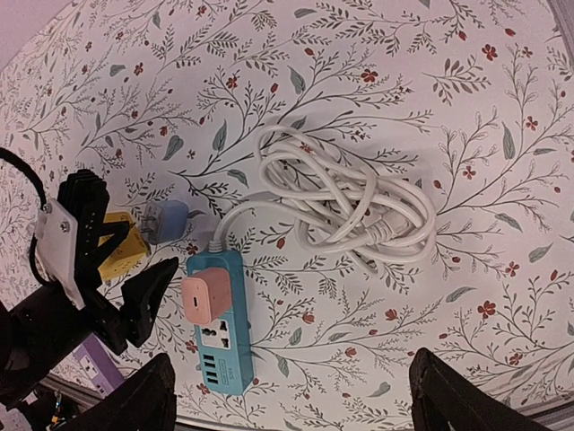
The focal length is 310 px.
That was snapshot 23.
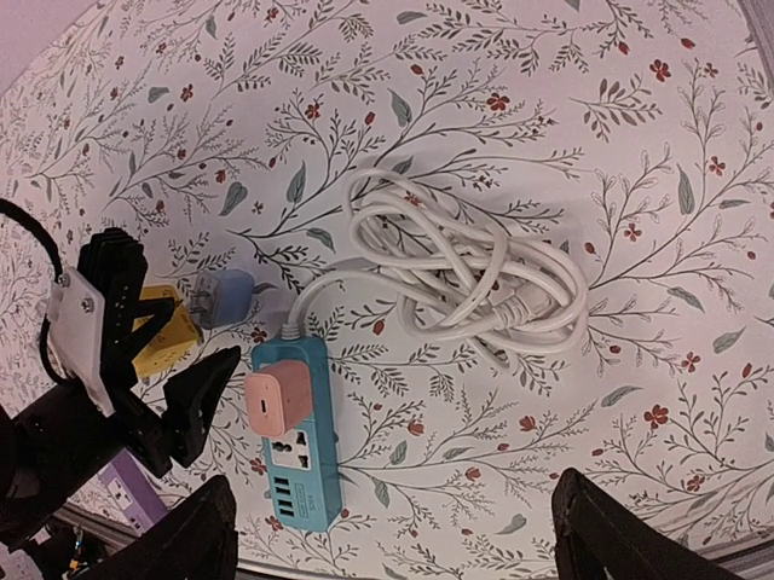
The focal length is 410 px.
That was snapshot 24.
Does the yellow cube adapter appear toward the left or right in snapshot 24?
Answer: left
